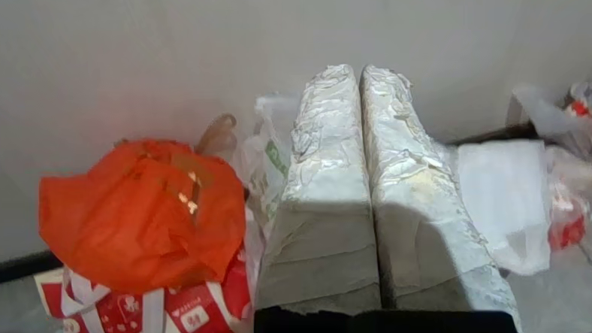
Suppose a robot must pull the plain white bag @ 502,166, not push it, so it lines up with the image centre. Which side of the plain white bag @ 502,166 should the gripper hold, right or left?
left
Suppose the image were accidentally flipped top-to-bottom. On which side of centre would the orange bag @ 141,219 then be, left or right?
left
